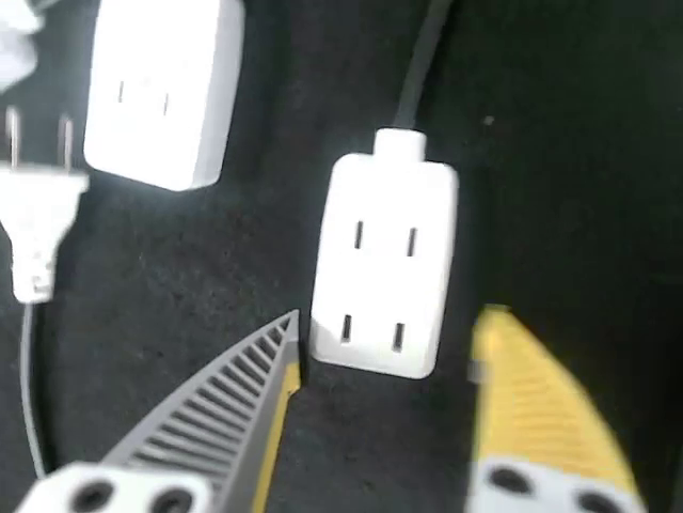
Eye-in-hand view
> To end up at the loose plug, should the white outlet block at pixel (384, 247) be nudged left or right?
left
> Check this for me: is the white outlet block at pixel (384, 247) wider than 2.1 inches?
no
